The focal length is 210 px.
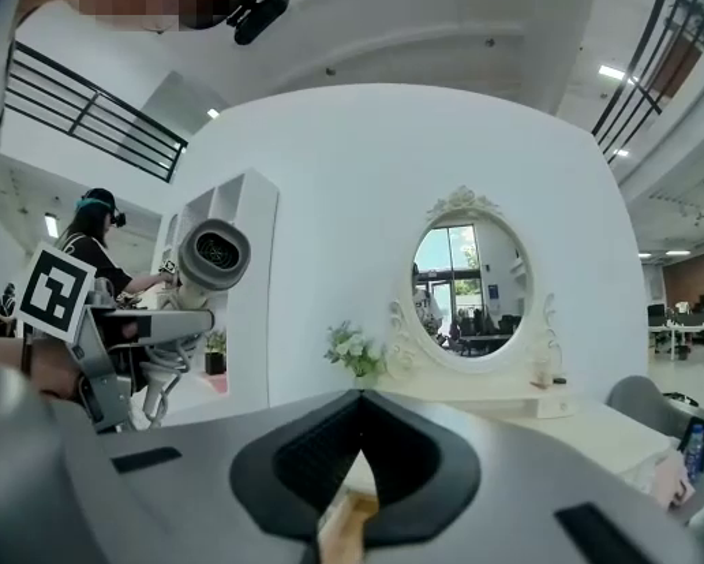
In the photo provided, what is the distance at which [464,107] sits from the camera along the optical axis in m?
0.837

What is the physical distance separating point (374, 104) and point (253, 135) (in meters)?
1.097

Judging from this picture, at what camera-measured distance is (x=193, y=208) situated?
1.224m

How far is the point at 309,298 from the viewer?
961 millimetres

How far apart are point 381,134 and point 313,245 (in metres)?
0.706

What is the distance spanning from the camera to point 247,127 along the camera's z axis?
5.177 ft

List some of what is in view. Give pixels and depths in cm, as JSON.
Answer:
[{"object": "dryer", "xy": [210, 257], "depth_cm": 16.9}]

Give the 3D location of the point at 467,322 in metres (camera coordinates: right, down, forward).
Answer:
(0.432, 0.153, 0.701)

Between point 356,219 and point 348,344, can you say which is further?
point 356,219

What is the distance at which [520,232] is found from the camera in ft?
2.108

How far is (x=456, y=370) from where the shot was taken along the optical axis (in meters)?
0.652

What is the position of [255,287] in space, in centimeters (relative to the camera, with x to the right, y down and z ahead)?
(-49.2, 2.7, 100.4)

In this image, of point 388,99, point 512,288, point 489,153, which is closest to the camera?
point 512,288

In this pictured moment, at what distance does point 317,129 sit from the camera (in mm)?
1178

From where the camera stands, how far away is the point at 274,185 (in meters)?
1.163

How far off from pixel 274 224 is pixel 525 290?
1271mm

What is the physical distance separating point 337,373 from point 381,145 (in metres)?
1.128

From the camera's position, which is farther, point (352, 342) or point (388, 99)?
point (388, 99)
